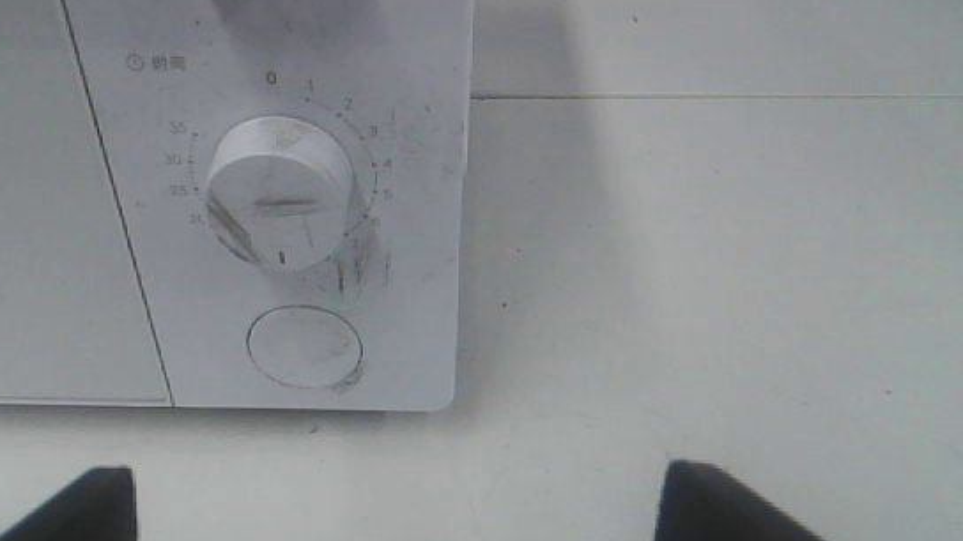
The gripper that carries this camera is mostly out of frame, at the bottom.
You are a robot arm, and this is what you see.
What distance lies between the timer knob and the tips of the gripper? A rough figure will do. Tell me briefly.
The timer knob lies roughly 11 cm from the fingertips.
